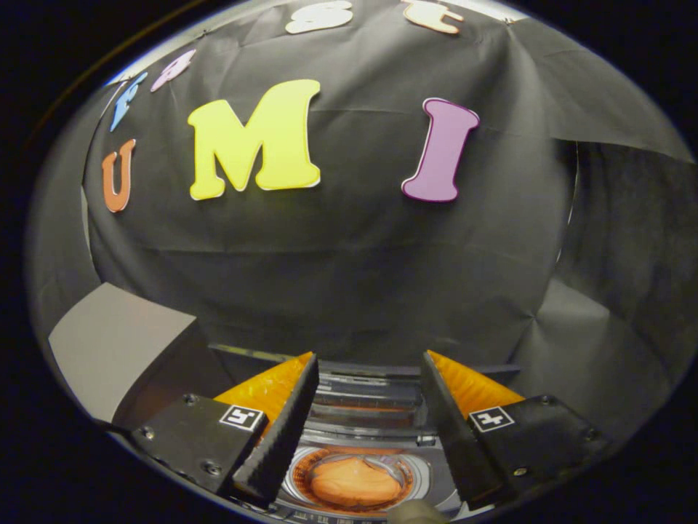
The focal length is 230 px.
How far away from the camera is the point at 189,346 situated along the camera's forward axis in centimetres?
25.2

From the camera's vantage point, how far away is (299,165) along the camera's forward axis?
0.460 m

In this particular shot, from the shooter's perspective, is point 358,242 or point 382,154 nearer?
point 382,154

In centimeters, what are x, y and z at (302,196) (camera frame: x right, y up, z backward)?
(-11.0, 17.0, -51.3)

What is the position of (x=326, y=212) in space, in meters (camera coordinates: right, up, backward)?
(-0.055, 0.133, -0.536)

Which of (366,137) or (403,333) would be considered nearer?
(366,137)

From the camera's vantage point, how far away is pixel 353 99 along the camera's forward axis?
1.290ft

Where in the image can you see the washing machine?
(368, 407)

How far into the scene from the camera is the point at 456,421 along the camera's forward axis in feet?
0.198

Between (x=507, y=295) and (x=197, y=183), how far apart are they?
892mm

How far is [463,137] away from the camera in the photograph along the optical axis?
0.427 meters

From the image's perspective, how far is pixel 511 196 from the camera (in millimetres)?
454

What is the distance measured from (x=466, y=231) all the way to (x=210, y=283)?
784 mm

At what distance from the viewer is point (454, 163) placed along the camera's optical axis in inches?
18.14

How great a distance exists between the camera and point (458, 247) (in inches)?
22.81

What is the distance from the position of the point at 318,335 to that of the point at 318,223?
45.4 centimetres

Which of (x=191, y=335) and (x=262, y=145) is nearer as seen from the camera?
(x=191, y=335)

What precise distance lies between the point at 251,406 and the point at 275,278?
59.2 cm
